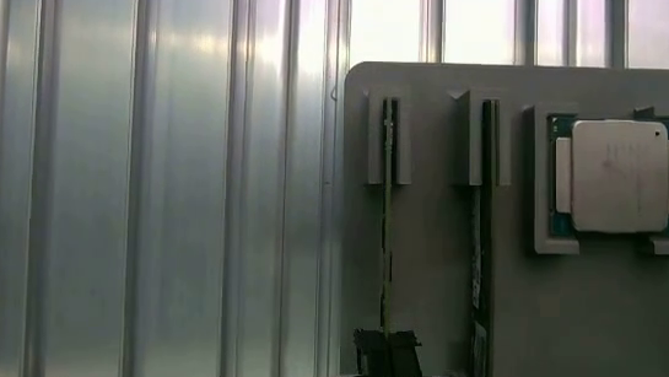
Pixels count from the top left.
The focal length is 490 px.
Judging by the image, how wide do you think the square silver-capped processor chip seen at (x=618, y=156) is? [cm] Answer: 3.8 centimeters.
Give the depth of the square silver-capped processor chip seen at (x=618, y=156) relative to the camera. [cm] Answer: 18.4 centimeters.
